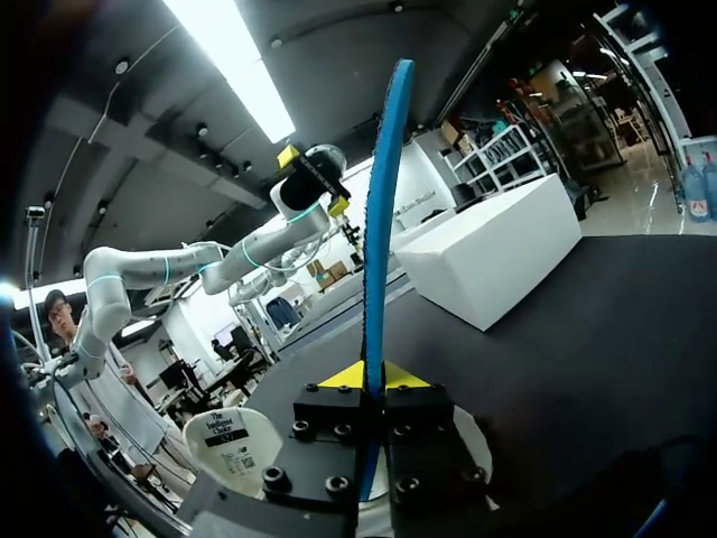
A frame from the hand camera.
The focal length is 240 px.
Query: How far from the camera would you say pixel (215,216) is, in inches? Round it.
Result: 164 inches
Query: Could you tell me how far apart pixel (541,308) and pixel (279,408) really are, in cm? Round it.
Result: 57 centimeters
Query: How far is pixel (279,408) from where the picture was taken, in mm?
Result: 462 millimeters
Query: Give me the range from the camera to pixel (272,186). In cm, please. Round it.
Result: 456 centimeters
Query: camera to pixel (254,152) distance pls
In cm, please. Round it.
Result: 319 centimeters
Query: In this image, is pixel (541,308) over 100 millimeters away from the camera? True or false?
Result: true
